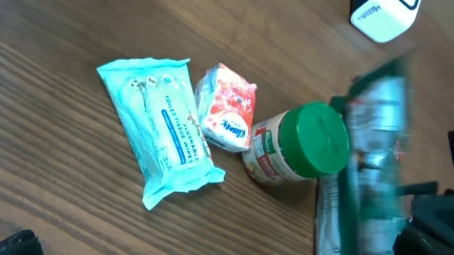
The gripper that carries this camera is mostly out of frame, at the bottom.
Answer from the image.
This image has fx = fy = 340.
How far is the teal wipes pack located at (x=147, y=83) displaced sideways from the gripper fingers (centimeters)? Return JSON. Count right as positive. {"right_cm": -5.9}
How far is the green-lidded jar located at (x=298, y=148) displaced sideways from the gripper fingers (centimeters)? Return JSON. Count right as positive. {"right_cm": 6.6}
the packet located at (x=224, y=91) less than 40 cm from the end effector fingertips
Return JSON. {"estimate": true}
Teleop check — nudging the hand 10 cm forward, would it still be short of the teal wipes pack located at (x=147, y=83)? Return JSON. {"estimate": true}
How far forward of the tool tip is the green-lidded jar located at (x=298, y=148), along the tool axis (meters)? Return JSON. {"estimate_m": 0.177}
